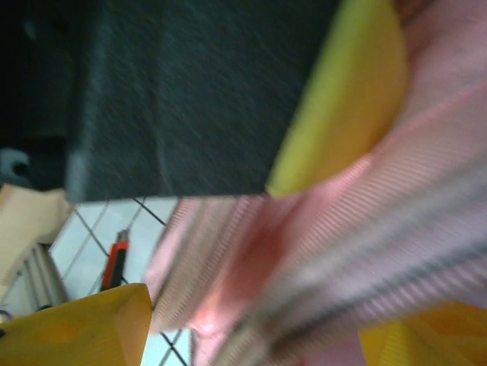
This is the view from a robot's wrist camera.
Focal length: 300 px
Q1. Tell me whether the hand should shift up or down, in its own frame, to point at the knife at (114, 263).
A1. down

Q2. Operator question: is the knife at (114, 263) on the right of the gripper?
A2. no

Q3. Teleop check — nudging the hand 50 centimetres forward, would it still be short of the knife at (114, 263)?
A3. no

